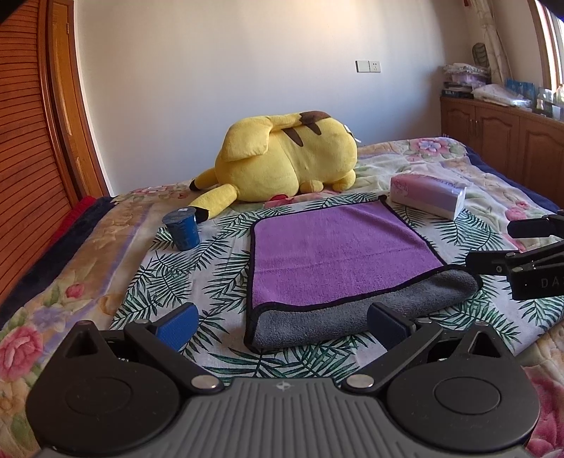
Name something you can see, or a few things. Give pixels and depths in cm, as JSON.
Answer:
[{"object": "bed", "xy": [88, 267], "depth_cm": 42.7}]

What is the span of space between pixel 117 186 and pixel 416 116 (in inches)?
81.87

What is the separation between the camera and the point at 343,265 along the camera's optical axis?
349 mm

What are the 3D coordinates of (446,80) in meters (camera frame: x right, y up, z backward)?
(1.115, 1.121, -1.284)

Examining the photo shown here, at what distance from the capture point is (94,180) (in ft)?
4.289

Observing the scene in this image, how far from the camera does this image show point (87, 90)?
3.643 ft

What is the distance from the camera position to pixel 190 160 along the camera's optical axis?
4.893 feet

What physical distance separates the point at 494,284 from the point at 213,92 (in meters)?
1.548

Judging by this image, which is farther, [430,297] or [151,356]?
[430,297]

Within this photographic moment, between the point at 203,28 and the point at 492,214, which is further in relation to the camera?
the point at 203,28

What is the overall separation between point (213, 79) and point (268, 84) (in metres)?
0.319

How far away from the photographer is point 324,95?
1371 mm

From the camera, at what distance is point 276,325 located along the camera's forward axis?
0.259 metres

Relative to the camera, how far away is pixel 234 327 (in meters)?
0.275

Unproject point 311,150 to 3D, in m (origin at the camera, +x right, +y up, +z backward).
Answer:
(0.064, 0.226, -0.604)

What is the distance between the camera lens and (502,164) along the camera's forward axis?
3.317ft

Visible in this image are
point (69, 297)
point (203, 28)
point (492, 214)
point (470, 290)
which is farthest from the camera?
point (203, 28)

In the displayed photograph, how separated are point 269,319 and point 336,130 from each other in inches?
20.23
